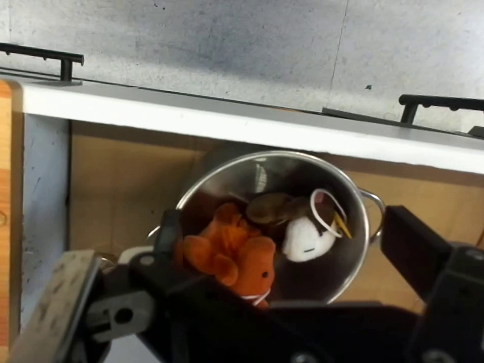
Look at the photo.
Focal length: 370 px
Q: If this photo were mirrored top-to-bottom, would the orange plush animal appear on the left or right of the white-headed plush toy?
(1) right
(2) left
A: 2
Q: If you subtract the horizontal image position of the white-headed plush toy from that of the orange plush animal, measured from the left edge, is the result positive?
(1) yes
(2) no
A: 2
